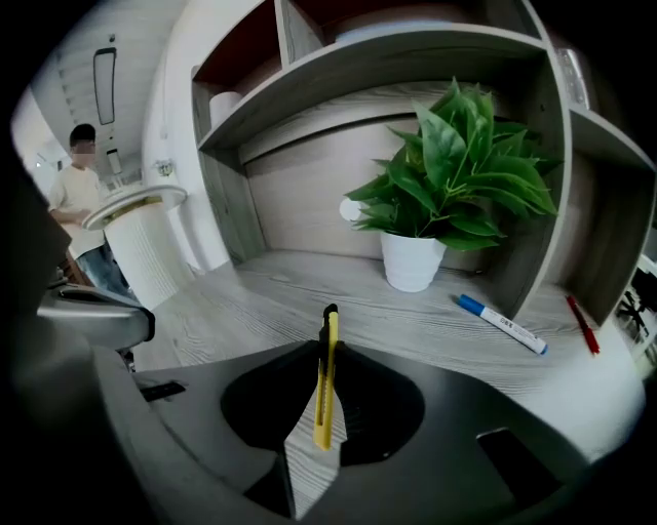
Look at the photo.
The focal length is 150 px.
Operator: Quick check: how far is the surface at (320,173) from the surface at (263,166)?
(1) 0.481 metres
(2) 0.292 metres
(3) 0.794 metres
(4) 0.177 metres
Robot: 4
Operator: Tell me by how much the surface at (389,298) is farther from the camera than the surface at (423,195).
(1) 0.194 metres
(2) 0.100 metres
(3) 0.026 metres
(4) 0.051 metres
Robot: 2
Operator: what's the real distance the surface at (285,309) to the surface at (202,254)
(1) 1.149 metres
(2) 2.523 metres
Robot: 1
